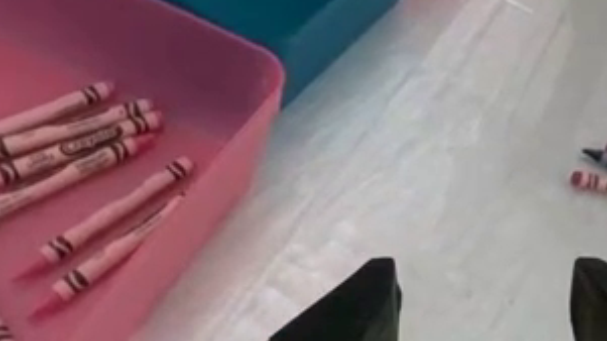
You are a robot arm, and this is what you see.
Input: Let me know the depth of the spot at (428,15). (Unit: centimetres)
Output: Approximately 44.8 centimetres
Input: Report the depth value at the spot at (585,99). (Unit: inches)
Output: Approximately 16.4 inches
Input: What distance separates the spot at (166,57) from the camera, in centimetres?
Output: Approximately 33.6 centimetres
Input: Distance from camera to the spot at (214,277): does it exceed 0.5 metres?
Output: Nope
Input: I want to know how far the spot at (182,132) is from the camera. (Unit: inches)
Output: Approximately 13.7 inches
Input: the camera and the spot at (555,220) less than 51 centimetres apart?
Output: Yep
